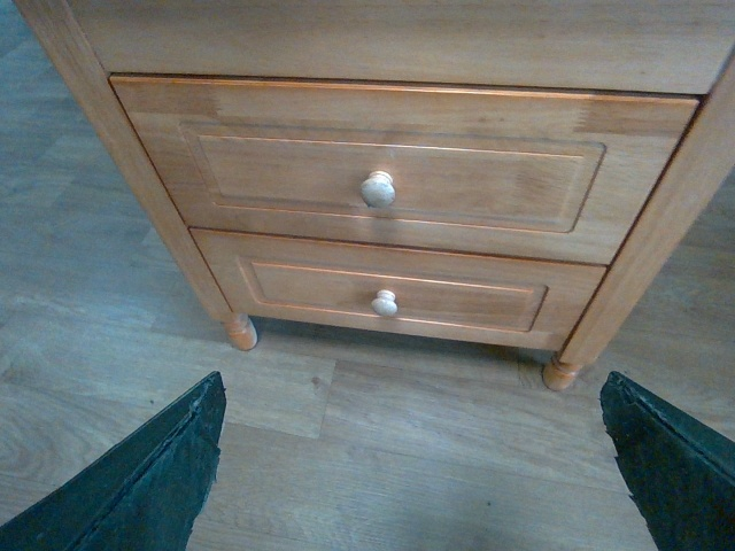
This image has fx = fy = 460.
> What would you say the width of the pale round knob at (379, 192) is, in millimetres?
It's about 22 millimetres across.
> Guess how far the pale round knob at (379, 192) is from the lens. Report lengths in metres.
That's 0.317 metres.
